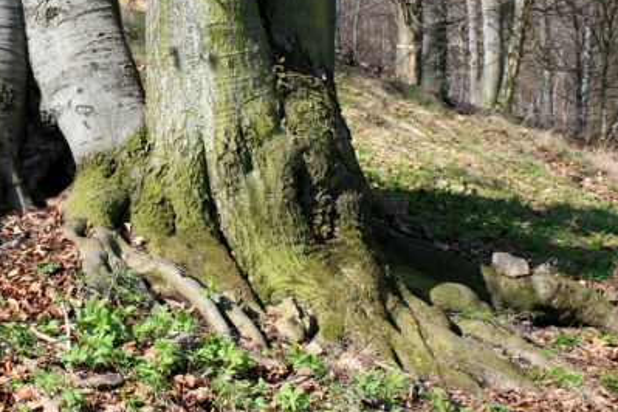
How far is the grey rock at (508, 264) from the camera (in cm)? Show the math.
Edge pixels: (491, 258), (530, 273)
Real span ≈ 29.5 cm
Span in pixels = √((530 − 491)² + (273 − 258)²) = 42 px
Focal length ≈ 840 px
Distance = focal length × real span / span in pixels = 840 × 29.5 / 42 = 590.0 cm
